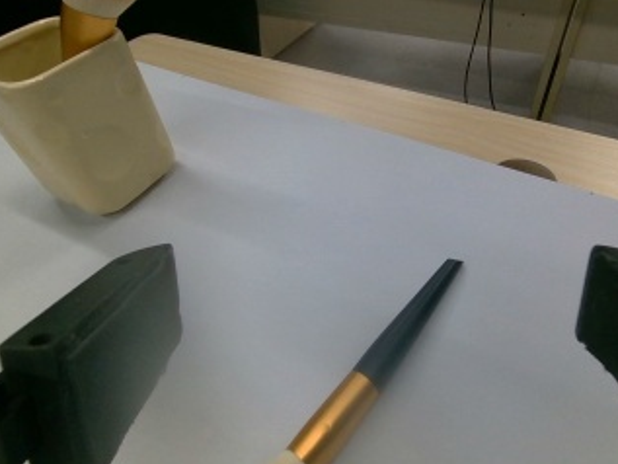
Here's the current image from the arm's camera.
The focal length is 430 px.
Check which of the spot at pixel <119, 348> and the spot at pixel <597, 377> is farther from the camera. the spot at pixel <597, 377>
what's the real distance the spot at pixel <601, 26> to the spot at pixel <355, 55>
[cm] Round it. 80 cm
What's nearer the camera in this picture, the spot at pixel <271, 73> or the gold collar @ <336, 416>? the gold collar @ <336, 416>
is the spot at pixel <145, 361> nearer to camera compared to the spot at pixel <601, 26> yes
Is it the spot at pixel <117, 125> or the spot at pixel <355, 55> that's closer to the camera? the spot at pixel <117, 125>
